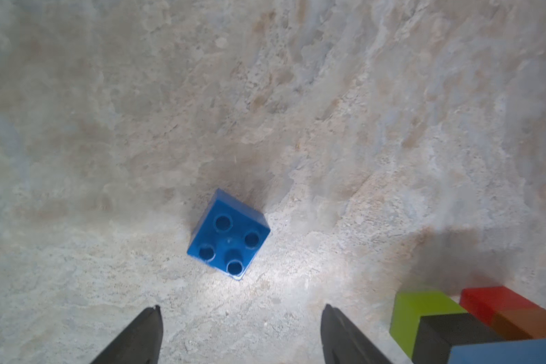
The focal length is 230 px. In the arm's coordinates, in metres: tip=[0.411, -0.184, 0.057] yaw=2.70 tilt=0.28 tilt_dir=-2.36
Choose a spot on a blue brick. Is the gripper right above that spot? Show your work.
Blue brick: at (229, 235)
Spot straight below the gripper: (236, 265)
Offset right in the picture ~ -0.004 m
Offset up in the picture ~ 0.026 m
Picture right, in the arm's axes = (cos(yaw), sin(yaw)) = (cos(2.70), sin(2.70)) = (-0.904, 0.427)
Picture up, in the arm's axes = (-sin(yaw), cos(yaw)) = (-0.427, -0.904)
Move = offset right * picture right + offset up * picture up = -0.004 * (-0.904, 0.427) + 0.026 * (-0.427, -0.904) = (-0.007, -0.025) m
Goal = tip + move = (0.411, -0.184) + (-0.007, -0.025) = (0.404, -0.209) m
Length of the move = sqrt((-0.007)**2 + (-0.025)**2) = 0.026 m
Lined up (within 0.02 m)? 0.026 >= 0.02, so no
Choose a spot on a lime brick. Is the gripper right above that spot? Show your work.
Lime brick: at (418, 308)
Spot straight below the gripper: (236, 265)
Offset right in the picture ~ 0.108 m
Offset up in the picture ~ -0.027 m
Picture right, in the arm's axes = (cos(yaw), sin(yaw)) = (cos(2.70), sin(2.70)) = (-0.904, 0.427)
Picture up, in the arm's axes = (-sin(yaw), cos(yaw)) = (-0.427, -0.904)
Move = offset right * picture right + offset up * picture up = 0.108 * (-0.904, 0.427) + (-0.027) * (-0.427, -0.904) = (-0.086, 0.071) m
Goal = tip + move = (0.411, -0.184) + (-0.086, 0.071) = (0.325, -0.113) m
Length of the move = sqrt((-0.086)**2 + 0.071**2) = 0.112 m
Lined up (within 0.02 m)? 0.112 >= 0.02, so no
